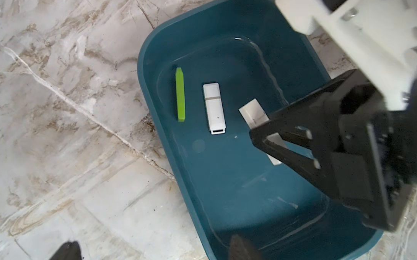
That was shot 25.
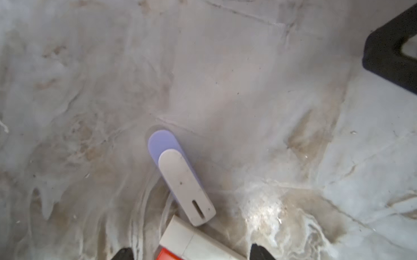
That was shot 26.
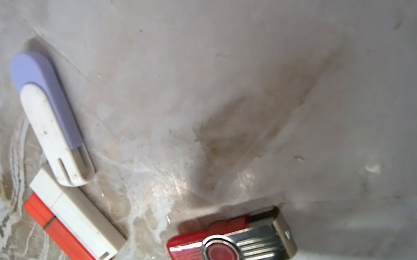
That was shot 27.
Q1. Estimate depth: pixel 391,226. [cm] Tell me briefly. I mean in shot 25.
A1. 17 cm or so.

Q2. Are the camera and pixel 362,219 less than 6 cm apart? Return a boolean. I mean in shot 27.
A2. False

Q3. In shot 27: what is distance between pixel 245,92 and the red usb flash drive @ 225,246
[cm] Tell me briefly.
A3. Best guess: 6 cm.

